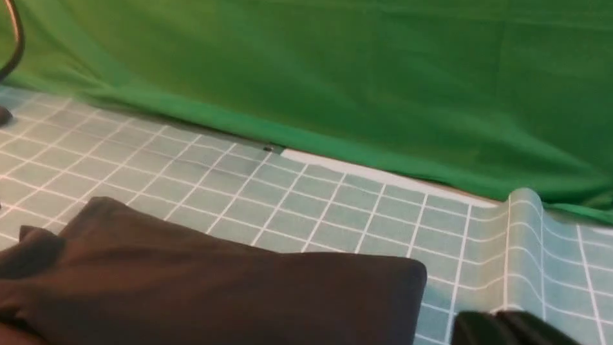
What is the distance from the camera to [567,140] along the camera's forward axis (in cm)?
67.3

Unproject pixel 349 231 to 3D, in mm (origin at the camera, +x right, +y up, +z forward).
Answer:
(46, -62, 620)

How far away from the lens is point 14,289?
43.4 centimetres

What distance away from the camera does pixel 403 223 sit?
2.106ft

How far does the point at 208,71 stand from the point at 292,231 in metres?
0.273

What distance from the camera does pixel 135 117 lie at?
2.632ft

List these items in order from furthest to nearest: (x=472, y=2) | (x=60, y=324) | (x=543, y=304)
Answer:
1. (x=472, y=2)
2. (x=543, y=304)
3. (x=60, y=324)

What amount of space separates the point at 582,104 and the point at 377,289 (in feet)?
1.112

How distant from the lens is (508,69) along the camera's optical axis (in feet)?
2.154

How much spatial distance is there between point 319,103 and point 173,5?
219 millimetres

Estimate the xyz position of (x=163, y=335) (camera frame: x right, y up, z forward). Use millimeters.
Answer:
(-104, -119, 419)

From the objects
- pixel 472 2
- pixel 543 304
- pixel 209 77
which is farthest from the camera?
pixel 209 77

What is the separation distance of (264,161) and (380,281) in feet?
0.948

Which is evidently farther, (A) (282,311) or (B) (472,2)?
(B) (472,2)

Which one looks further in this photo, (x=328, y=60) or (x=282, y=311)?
(x=328, y=60)

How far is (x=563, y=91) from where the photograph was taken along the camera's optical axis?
0.650m

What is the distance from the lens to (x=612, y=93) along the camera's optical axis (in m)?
0.637

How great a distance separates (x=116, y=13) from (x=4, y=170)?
253 millimetres

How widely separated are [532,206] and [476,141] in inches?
4.03

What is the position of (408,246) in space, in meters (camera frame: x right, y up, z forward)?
(0.106, -0.077, 0.607)

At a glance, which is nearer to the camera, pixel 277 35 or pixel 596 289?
pixel 596 289

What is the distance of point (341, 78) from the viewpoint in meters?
0.717

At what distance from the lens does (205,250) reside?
0.521m
